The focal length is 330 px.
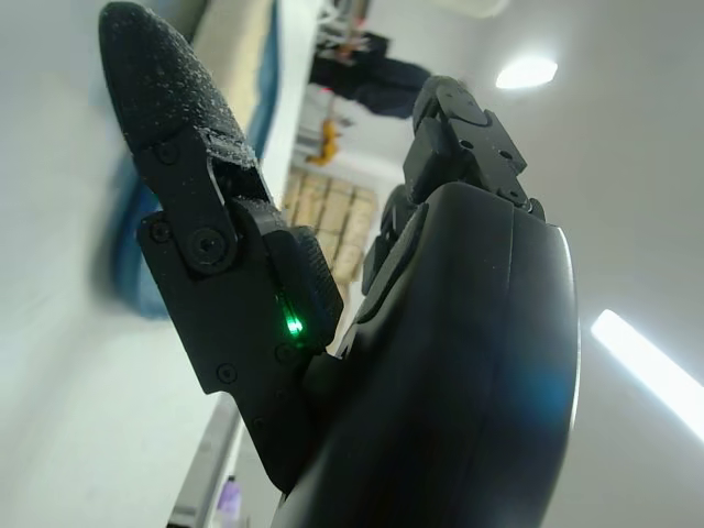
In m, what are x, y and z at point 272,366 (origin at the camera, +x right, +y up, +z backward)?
(-0.015, -0.025, -0.075)

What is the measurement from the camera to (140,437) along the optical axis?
252 mm

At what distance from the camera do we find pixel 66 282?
0.416 ft

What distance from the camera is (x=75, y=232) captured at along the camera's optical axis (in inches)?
4.89

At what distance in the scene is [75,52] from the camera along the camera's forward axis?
100mm

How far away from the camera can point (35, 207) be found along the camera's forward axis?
0.103 meters

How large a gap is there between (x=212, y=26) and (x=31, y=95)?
106mm

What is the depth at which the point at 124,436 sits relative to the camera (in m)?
0.222

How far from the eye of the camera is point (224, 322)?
74mm

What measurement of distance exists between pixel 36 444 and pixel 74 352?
39mm

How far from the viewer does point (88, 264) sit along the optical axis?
0.137 m

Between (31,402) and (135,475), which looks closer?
(31,402)

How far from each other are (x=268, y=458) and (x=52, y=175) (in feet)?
0.362

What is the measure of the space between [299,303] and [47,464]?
161 millimetres

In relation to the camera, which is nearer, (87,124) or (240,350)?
(240,350)

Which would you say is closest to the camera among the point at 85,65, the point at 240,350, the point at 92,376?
the point at 240,350

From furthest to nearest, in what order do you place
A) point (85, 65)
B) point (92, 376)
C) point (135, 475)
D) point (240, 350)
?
point (135, 475)
point (92, 376)
point (85, 65)
point (240, 350)

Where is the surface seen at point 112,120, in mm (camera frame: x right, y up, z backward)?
(-88, 53, -127)

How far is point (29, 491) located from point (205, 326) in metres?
0.143

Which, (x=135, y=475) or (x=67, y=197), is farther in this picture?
(x=135, y=475)

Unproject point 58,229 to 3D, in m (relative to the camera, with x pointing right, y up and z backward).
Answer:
(-0.099, 0.010, -0.115)

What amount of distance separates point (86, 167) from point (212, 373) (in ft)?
0.323

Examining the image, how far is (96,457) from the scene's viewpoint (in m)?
0.190
